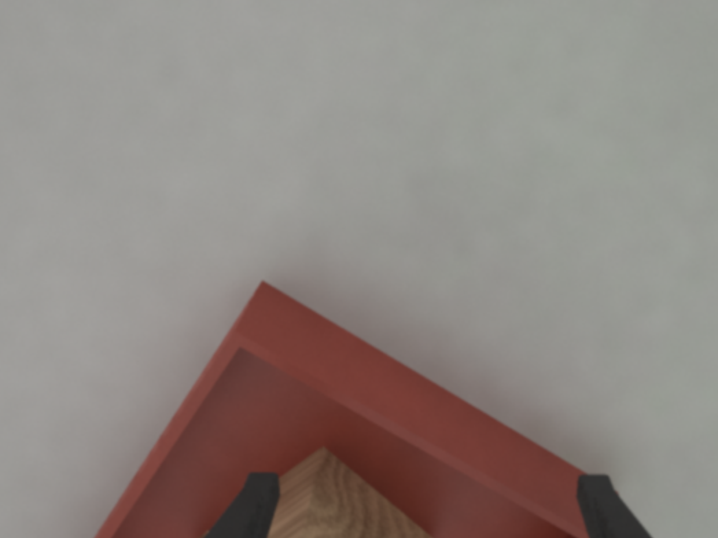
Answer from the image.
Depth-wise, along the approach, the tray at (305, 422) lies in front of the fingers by 0.029 m.
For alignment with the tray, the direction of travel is left.
